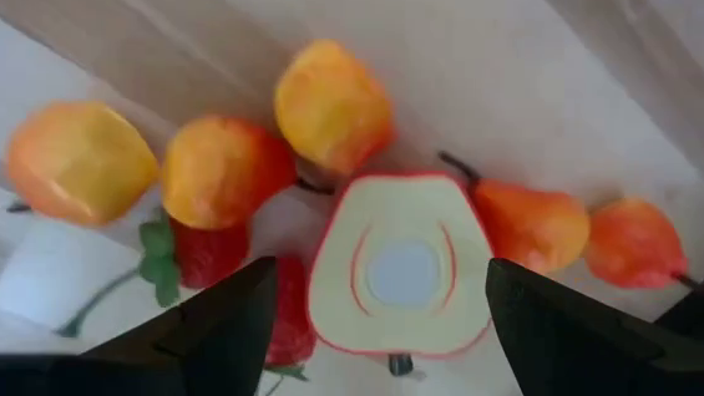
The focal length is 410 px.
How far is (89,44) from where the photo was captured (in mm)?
102

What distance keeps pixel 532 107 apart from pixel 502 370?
119mm

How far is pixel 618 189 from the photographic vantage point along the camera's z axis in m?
0.15

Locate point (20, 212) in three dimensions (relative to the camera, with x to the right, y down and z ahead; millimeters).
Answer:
(-99, 4, 118)

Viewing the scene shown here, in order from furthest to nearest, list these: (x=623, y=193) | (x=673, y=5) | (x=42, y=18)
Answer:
(x=623, y=193), (x=673, y=5), (x=42, y=18)

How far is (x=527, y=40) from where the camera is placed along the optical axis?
0.12 m

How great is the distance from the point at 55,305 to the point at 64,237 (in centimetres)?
2.8

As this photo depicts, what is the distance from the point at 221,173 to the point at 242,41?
0.122ft

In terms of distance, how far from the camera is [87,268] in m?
0.13

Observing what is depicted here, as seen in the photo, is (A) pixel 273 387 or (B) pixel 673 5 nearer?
(B) pixel 673 5

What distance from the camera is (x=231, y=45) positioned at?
0.352 feet

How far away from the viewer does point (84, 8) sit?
98 mm

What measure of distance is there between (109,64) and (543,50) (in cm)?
12.2

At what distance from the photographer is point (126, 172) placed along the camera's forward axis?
0.10m

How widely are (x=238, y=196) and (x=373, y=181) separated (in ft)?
0.11

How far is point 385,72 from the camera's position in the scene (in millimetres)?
117

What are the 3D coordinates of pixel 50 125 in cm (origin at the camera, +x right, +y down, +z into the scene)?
(-6.5, -1.6, 8.7)

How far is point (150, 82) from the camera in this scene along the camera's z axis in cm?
10.8

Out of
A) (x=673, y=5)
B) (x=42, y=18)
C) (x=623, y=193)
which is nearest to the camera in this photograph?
(x=42, y=18)

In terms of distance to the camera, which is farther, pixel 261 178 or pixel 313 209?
pixel 313 209

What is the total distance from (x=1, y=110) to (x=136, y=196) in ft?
0.15

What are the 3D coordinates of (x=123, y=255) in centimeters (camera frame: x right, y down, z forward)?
(-7.4, 1.9, 12.9)

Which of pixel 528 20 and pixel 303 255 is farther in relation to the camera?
pixel 303 255
